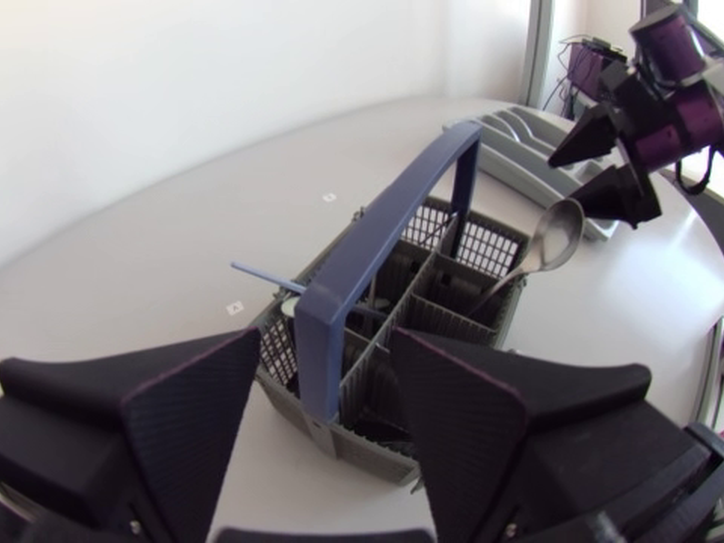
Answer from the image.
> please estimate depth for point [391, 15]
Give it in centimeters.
It's about 66.7 centimeters away.
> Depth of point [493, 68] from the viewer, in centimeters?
I'd say 102.9 centimeters.
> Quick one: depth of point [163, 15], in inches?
Somewhere near 15.1 inches.
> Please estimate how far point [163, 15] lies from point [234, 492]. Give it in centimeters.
Estimated: 68.1 centimeters.
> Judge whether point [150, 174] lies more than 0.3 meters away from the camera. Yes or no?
yes
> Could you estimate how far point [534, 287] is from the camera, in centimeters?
Depth: 39.6 centimeters.
